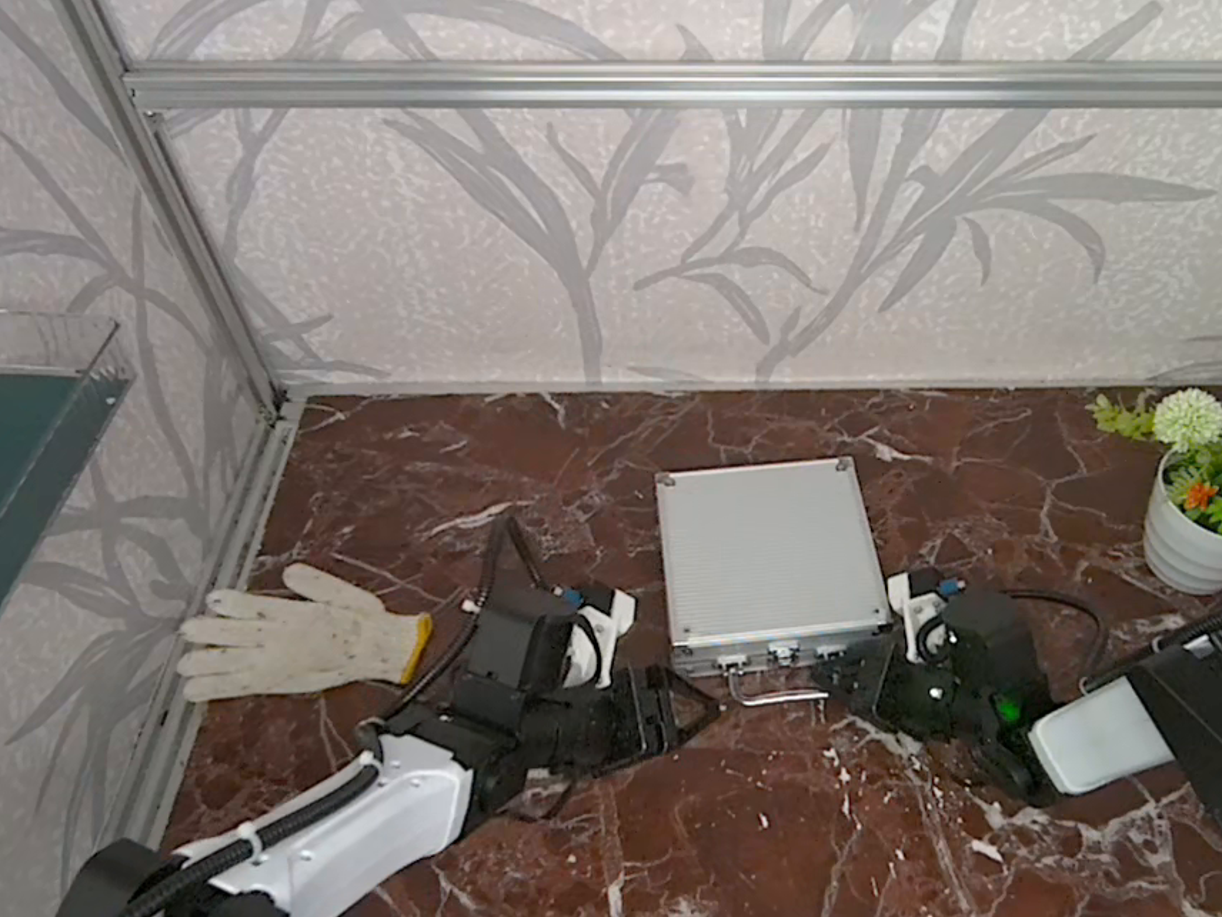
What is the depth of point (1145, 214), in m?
1.105
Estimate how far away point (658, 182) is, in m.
1.064
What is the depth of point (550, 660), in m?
0.718
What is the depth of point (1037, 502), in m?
1.136
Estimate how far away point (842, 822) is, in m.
0.907
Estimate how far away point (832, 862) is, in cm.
88.6
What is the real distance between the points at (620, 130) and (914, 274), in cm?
36.1
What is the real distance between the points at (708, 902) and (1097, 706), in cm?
37.1
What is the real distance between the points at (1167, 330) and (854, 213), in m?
0.412
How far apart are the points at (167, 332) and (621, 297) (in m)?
0.470
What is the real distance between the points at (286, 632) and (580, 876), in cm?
39.0
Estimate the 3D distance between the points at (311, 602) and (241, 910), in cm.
62.7
